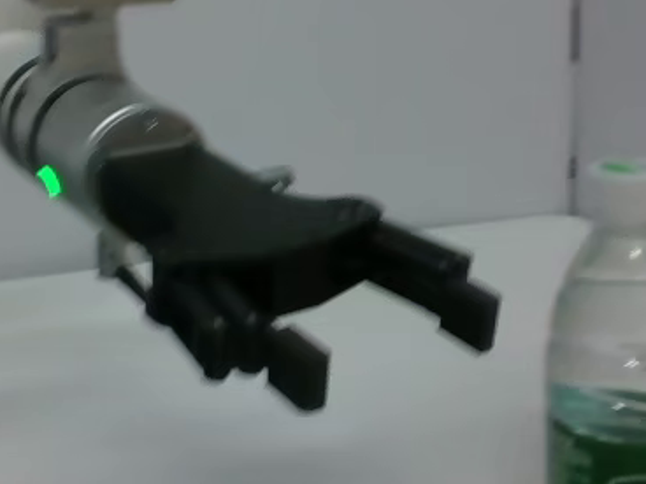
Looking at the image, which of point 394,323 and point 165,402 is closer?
point 165,402

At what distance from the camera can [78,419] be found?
617 millimetres

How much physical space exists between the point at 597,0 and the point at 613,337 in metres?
0.568

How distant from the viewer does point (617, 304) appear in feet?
1.302

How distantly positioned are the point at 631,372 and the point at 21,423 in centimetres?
36.4

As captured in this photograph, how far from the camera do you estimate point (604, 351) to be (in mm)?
399

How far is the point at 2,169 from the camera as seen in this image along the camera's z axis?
0.836m

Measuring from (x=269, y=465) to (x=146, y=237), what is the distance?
21.6 cm

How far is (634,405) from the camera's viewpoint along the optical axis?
398 mm

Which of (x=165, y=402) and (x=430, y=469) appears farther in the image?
(x=165, y=402)

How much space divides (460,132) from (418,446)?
42.1cm

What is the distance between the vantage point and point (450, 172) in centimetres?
94.9

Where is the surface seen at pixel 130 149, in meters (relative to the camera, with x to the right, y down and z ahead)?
(-0.076, -0.036, 0.415)

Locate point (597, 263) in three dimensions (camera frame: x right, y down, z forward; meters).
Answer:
(0.101, 0.008, 0.401)

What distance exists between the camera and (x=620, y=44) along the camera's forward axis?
34.60 inches

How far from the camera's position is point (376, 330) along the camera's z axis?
73.6 centimetres

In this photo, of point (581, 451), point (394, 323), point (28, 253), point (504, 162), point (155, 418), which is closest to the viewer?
point (581, 451)

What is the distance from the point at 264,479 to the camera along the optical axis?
0.547 metres

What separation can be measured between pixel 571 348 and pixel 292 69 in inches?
20.64

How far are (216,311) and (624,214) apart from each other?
149 millimetres

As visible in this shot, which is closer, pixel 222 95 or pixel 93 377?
pixel 93 377

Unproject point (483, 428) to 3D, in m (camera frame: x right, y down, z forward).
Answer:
(0.088, 0.103, 0.595)

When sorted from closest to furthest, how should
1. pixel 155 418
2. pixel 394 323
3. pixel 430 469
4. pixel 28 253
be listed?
pixel 430 469
pixel 155 418
pixel 394 323
pixel 28 253
